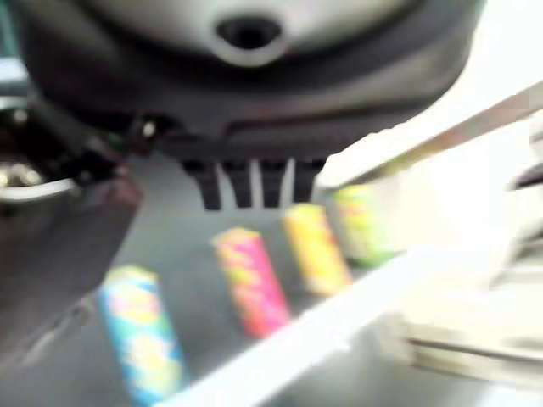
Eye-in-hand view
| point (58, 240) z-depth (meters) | 0.081 |
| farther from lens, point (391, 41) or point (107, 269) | point (107, 269) |
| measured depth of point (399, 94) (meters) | 0.049 |
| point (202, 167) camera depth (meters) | 0.105 |
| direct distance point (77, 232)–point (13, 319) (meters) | 0.034 |
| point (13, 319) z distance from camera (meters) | 0.081 |
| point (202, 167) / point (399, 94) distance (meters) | 0.077 |
